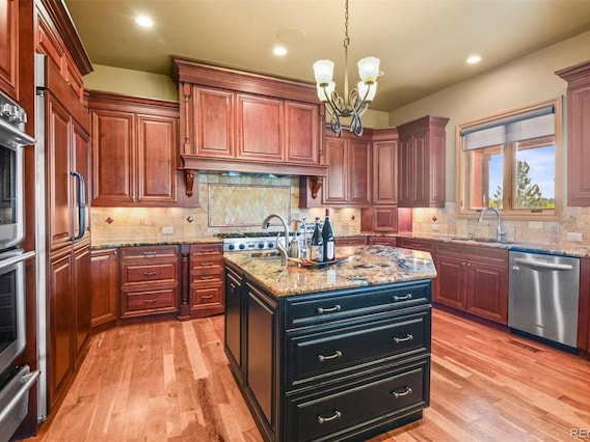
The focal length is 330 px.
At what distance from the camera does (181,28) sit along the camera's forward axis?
3193 millimetres

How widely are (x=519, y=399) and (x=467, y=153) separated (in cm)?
322

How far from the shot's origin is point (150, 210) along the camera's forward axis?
421 cm

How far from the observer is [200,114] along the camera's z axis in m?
3.89

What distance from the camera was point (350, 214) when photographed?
5.44 m

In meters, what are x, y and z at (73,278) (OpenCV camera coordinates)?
(-1.62, 0.42, 2.45)

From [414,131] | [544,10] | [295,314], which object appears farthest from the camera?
[414,131]

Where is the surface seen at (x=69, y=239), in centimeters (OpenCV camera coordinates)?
(-158, 13, 234)

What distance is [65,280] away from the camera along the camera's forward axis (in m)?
2.26

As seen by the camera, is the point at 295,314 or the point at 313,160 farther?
the point at 313,160

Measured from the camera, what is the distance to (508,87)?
380 centimetres

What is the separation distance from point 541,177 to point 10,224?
4.59 metres

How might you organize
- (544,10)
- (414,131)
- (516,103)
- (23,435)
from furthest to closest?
(414,131), (516,103), (544,10), (23,435)

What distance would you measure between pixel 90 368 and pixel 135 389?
59cm

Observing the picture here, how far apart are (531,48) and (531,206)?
5.65 ft

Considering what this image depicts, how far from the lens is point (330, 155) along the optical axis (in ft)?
16.4

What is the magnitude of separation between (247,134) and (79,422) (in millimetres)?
3204

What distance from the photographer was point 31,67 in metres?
1.82

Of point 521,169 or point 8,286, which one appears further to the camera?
point 521,169

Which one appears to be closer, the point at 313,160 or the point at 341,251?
the point at 341,251

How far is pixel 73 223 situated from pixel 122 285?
1.38 m

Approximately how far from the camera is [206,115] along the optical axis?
392cm

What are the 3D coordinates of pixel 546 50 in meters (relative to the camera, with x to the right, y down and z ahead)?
(2.70, -1.83, 3.41)
